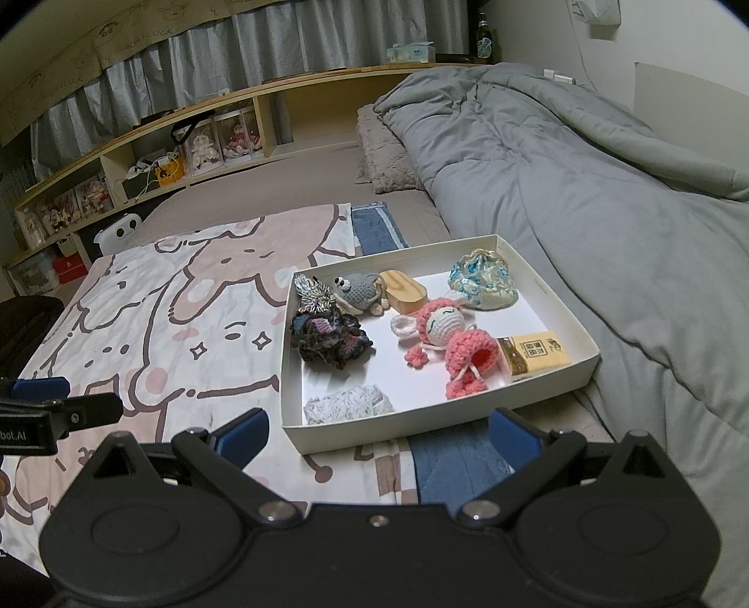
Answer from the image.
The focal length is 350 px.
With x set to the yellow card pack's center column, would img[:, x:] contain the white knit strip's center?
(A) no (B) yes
A

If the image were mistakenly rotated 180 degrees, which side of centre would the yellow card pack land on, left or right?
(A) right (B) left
B

